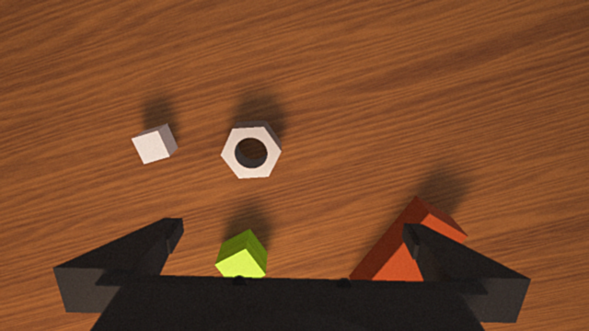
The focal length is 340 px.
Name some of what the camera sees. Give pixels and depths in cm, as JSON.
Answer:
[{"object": "cube", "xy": [242, 256], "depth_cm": 26.8}, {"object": "nut", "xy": [245, 163], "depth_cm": 25.7}, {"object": "block", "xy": [393, 249], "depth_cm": 27.2}]

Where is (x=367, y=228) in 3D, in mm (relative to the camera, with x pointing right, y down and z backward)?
(64, 55, -295)

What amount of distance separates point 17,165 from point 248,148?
0.185m

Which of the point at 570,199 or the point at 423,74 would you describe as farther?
the point at 570,199

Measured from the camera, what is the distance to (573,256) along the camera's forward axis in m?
0.309

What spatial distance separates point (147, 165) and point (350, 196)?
167mm

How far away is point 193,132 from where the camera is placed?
0.261 metres

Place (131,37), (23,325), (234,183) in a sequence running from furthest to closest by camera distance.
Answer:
(23,325)
(234,183)
(131,37)

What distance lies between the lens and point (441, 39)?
0.783 feet

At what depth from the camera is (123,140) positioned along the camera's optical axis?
262mm

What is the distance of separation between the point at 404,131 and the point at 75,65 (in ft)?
0.813

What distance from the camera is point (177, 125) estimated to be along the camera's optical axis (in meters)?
0.258

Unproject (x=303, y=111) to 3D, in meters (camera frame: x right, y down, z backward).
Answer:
(0.007, -0.041, -0.256)

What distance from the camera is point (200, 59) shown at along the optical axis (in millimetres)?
241

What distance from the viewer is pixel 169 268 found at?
12.08 inches

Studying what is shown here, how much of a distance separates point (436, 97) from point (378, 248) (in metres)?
0.133

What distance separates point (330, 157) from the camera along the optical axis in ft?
0.886

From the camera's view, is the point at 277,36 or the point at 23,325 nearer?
the point at 277,36
